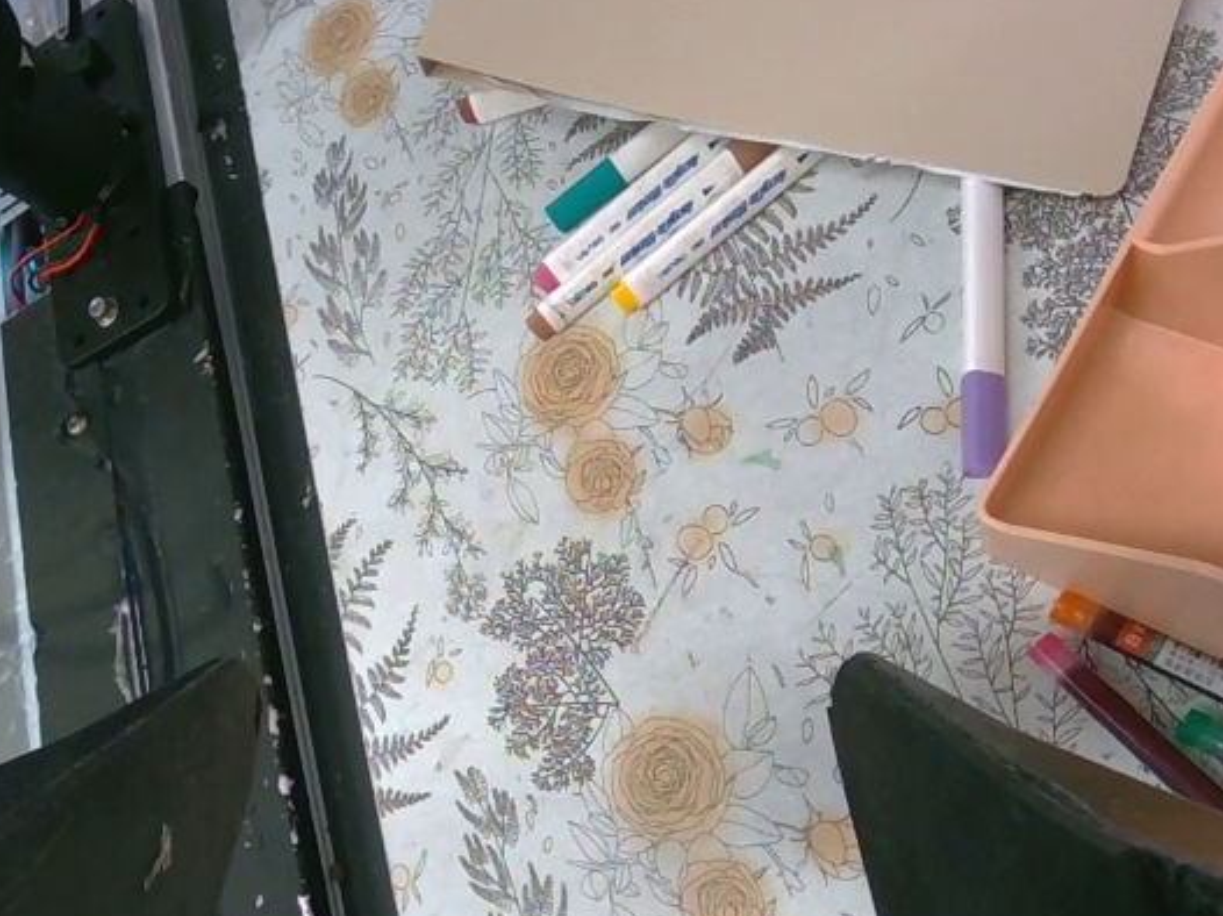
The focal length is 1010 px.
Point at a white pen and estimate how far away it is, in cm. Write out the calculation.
Location: (652, 275)
Edges: (617, 303), (802, 151)
Apparent span = √((802 - 617)² + (303 - 151)²) = 239 px
Actual span ≈ 8.0 cm
Depth = focal length × actual span / apparent span = 1010 × 8.0 / 239 = 33.8 cm
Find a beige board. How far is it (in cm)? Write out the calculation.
Location: (968, 77)
Edges: (533, 89), (1152, 89)
Apparent span = 1152 - 533 = 619 px
Actual span ≈ 19.5 cm
Depth = focal length × actual span / apparent span = 1010 × 19.5 / 619 = 31.8 cm
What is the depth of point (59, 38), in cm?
52.3
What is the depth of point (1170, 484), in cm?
27.9
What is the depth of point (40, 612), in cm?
44.7
